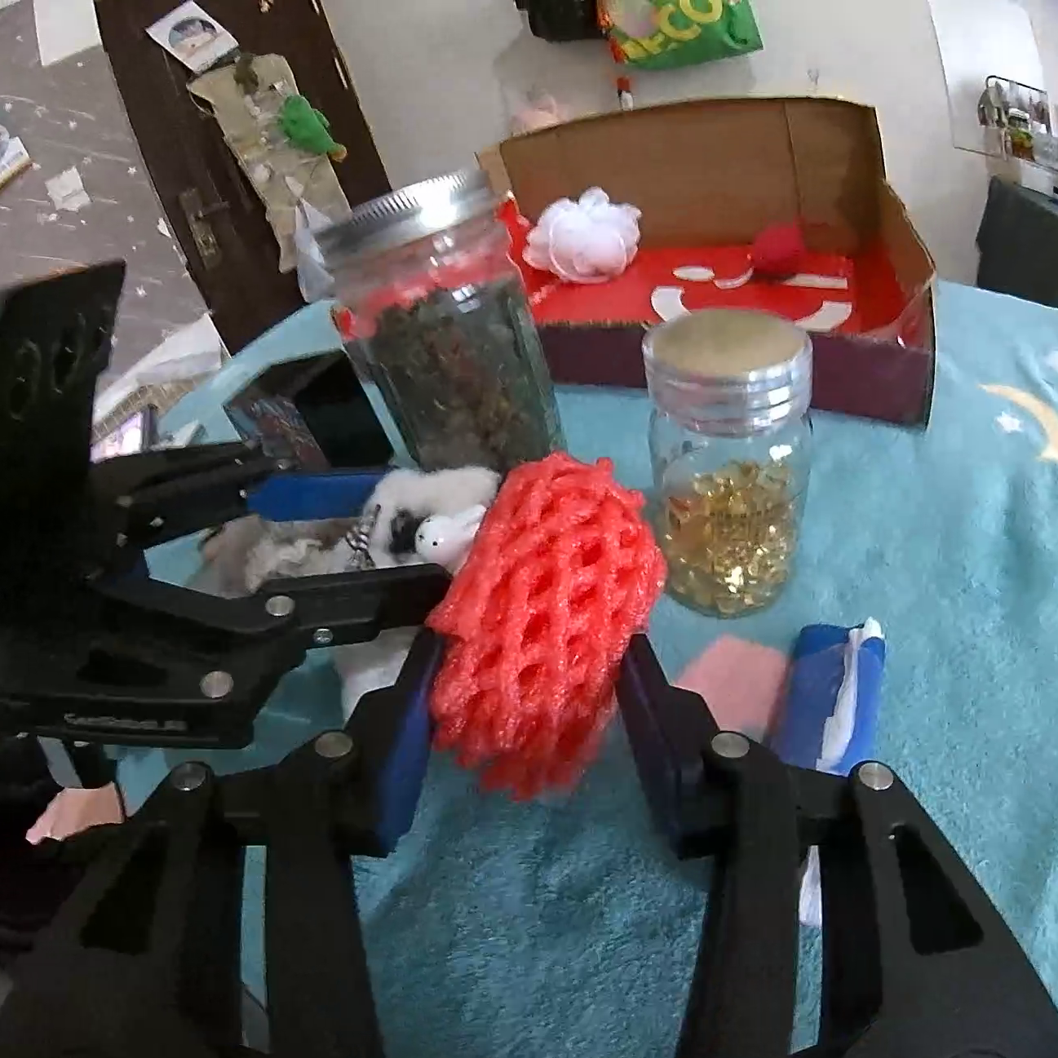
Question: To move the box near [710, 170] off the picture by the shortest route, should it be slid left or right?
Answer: right

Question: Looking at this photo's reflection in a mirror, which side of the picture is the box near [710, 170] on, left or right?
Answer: left

